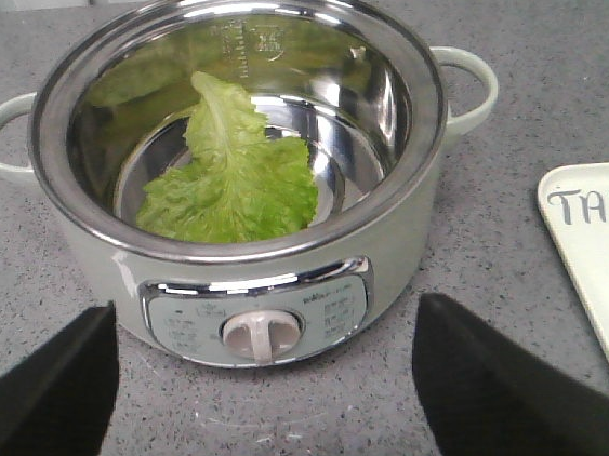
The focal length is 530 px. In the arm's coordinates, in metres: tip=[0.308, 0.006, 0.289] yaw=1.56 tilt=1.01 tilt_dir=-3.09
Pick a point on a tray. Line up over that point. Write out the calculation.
Tray: at (579, 196)
Spot straight below the gripper: below the picture
Error right in the picture ≈ 0.224 m
Error up in the picture ≈ 0.193 m
Picture right, in the arm's axes = (cos(yaw), sin(yaw)) = (cos(1.56), sin(1.56)) = (0.011, 1.000)
Picture up, in the arm's axes = (-sin(yaw), cos(yaw)) = (-1.000, 0.011)
Move = error right · picture right + error up · picture up = 0.224 · (0.011, 1.000) + 0.193 · (-1.000, 0.011) = (-0.191, 0.226) m
Target = tip + move = (0.308, 0.006) + (-0.191, 0.226) = (0.117, 0.232) m
Length of the move = √((-0.191)² + 0.226²) = 0.296 m
Lined up before the move (within 0.02 m)? 0.296 ≥ 0.02, so no
